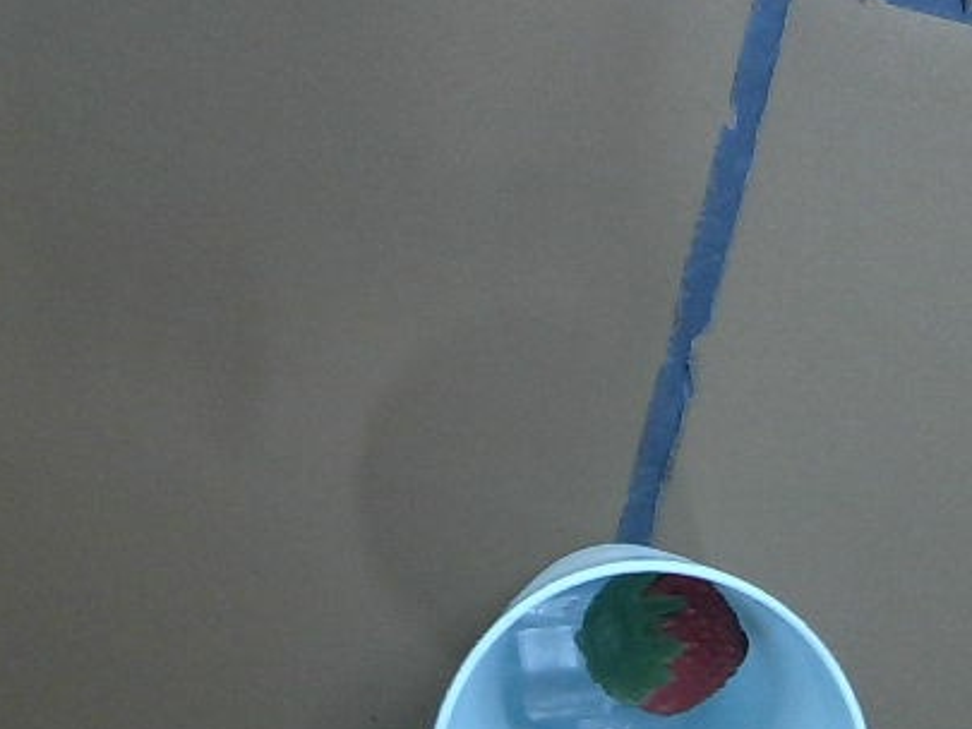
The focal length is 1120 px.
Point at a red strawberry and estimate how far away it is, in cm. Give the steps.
Location: (663, 641)
Endpoints: (589, 611), (734, 669)
Size in pixels = √((734 − 589)² + (669 − 611)²) = 156 px
Real size ≈ 3.5 cm
Distance from the camera = focal length × real size / size in pixels = 1120 × 3.5 / 156 = 25.1 cm
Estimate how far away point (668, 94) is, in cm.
28.4
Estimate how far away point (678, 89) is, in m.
0.28
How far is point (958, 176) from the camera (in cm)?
28.5
